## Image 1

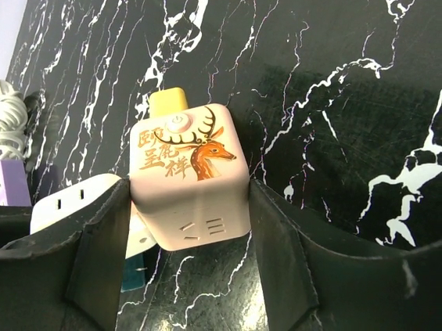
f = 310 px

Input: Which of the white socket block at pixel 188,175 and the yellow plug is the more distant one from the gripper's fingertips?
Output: the yellow plug
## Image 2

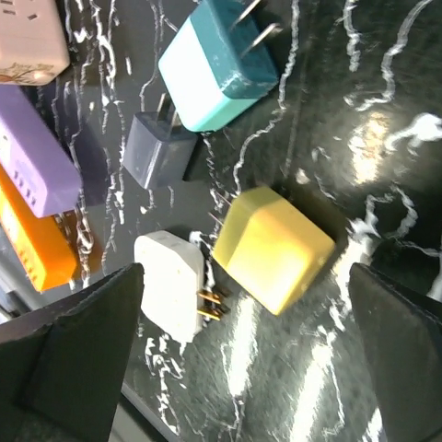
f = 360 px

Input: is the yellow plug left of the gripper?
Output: no
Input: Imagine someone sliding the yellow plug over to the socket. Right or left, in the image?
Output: left
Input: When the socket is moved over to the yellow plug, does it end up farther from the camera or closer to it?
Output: closer
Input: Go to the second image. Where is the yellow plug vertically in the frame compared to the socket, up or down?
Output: down
